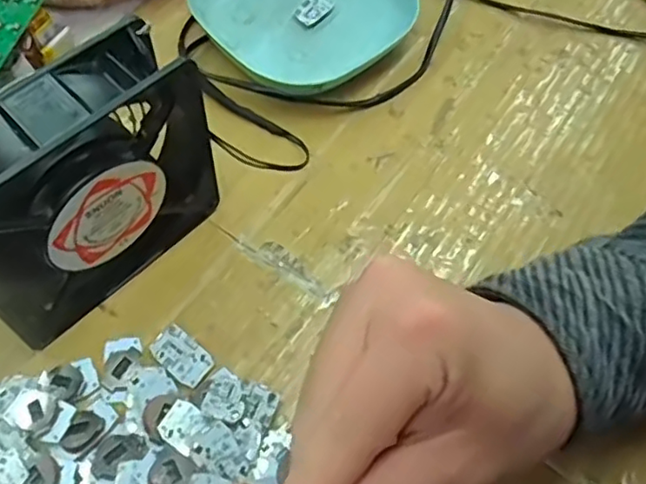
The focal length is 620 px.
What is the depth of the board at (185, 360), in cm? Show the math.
Endpoints: (158, 334), (203, 378)
Real size ≈ 3.0 cm
Size in the image = √((203 − 158)² + (378 − 334)²) = 63 px
Depth = focal length × real size / size in the image = 620 × 3.0 / 63 = 29.5 cm
